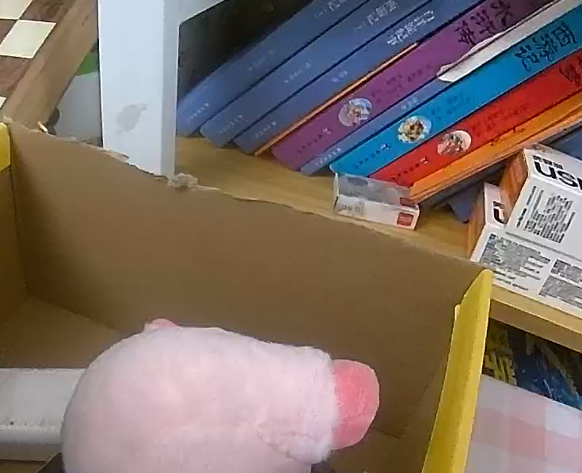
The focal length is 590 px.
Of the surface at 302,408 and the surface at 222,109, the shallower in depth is the surface at 302,408.
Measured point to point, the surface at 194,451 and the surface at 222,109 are 12.9 inches apart.
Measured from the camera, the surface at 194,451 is 4.2 inches away.
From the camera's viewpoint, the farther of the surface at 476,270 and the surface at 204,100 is the surface at 204,100.
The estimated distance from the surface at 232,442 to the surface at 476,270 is 5.9 inches.
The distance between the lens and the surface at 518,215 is 12.6 inches.
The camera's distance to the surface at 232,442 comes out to 4.3 inches.
